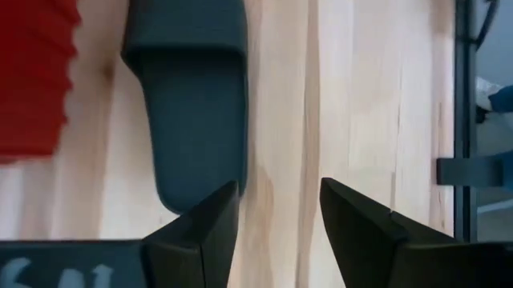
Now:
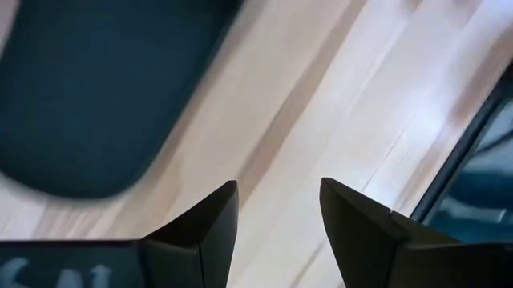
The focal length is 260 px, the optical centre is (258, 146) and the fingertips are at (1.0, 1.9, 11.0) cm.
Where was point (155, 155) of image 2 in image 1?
[246, 168]
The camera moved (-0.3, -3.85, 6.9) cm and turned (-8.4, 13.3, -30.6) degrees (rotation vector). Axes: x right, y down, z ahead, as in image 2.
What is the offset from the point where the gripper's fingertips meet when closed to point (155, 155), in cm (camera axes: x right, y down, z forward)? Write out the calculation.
Match in image 1: (246, 168)
Lens distortion: small
With the camera's turn undone = (246, 168) rotated by (8.4, -13.3, 30.6) degrees = (187, 106)
Parallax in y = 106 - 155 = -49 px
Pixels from centre = 106 - 146 = -40 px
Depth = (focal length * move down - pixels from centre * move ahead) / parallax = (260 * (-3.85) - (-40) * 6.9) / (-49) = (-1001 - (-276)) / (-49) = -725 / (-49) = 14.8 cm
Right of the camera = (x - centre x) * depth / focal length = (155 - 258) * 14.8 / 260 = -5.9 cm
Down from the camera = (y - centre y) * depth / focal length = (155 - 146) * 14.8 / 260 = 0.5 cm
From the fingertips = (right, down, depth) - fingertips = (-5.9, 0.5, 14.8) - (1.0, 1.9, 11.0) = (-6.9, -1.4, 3.8) cm
Between the fingers? no
